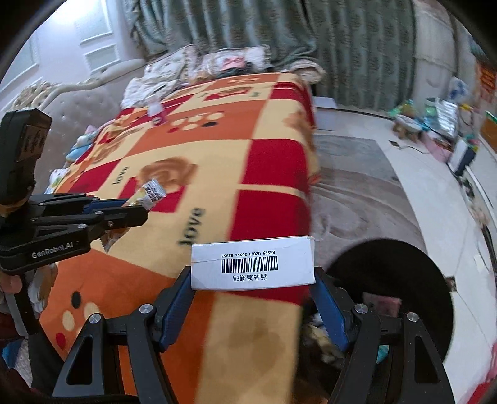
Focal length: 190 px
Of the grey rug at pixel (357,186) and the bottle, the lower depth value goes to the bottle.
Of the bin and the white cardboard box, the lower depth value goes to the white cardboard box.
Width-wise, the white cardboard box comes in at 2.6 cm.
